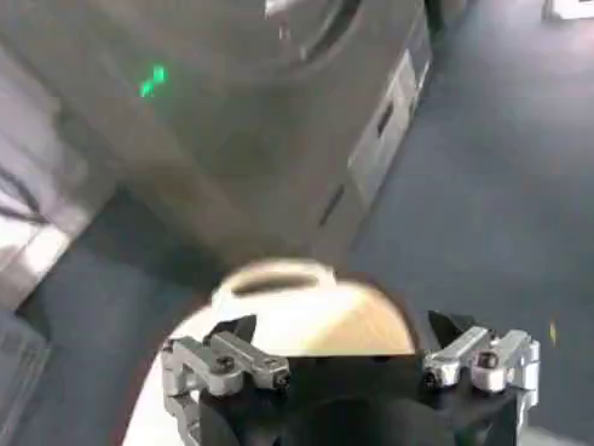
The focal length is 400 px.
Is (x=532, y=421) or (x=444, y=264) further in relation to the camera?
(x=444, y=264)

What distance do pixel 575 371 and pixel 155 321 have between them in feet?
1.544

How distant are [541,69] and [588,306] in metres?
0.372

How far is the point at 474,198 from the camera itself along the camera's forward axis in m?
0.454

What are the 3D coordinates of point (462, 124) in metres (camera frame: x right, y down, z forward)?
(0.232, -0.137, 0.540)

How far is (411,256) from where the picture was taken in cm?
44.0

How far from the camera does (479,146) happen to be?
0.501 metres

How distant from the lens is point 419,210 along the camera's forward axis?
1.564 feet

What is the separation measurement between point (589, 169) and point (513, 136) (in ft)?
0.329

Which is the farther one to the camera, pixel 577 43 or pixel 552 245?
pixel 577 43

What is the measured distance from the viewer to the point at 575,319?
0.329 metres

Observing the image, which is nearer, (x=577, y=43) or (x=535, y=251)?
(x=535, y=251)

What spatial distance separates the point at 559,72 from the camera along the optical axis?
0.526m

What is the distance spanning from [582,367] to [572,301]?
6.1 cm

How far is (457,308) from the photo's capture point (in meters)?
0.380

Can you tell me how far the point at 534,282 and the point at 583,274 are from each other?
0.043m

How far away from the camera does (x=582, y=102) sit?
1.562 feet

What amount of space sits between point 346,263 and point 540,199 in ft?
0.745

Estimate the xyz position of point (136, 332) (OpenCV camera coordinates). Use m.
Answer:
(-0.210, 0.144, 0.538)

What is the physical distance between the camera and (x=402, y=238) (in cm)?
46.1

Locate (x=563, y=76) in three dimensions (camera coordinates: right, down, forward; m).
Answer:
(0.364, -0.199, 0.517)
